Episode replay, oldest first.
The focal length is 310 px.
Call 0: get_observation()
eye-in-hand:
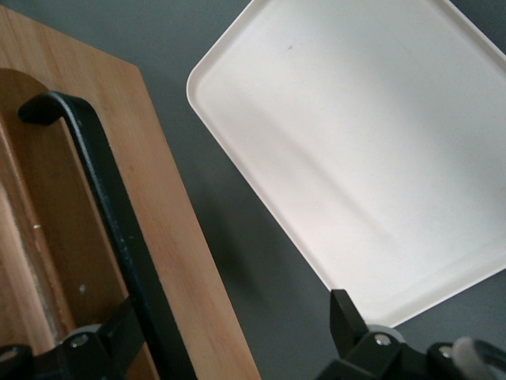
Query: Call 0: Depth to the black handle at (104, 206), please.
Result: 11.5 centimetres
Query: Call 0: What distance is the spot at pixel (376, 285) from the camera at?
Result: 34.0 centimetres
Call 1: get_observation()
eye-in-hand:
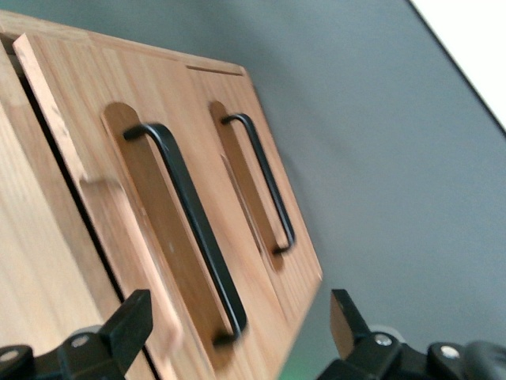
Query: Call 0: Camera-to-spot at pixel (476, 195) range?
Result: 29.8 centimetres
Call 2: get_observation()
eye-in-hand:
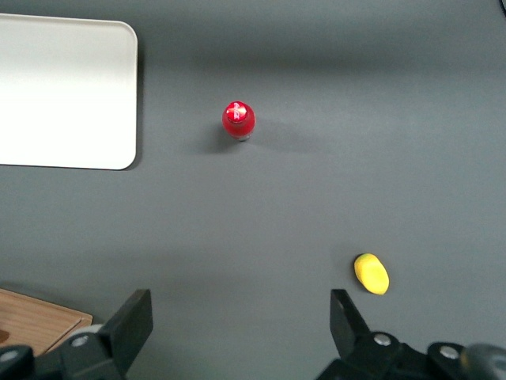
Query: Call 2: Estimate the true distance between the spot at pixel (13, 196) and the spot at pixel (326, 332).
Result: 67.8 centimetres
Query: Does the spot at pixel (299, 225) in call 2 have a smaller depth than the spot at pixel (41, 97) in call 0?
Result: no
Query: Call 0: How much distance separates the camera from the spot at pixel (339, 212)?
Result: 34.8 centimetres
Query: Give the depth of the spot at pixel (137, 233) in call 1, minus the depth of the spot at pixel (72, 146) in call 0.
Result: 3.8 centimetres
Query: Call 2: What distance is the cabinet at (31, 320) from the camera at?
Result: 54.7 centimetres
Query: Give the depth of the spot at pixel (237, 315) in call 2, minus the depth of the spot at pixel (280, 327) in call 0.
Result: 23.3 centimetres
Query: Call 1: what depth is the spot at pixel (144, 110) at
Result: 22.2 centimetres
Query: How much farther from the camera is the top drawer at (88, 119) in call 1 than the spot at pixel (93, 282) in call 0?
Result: 4.6 centimetres
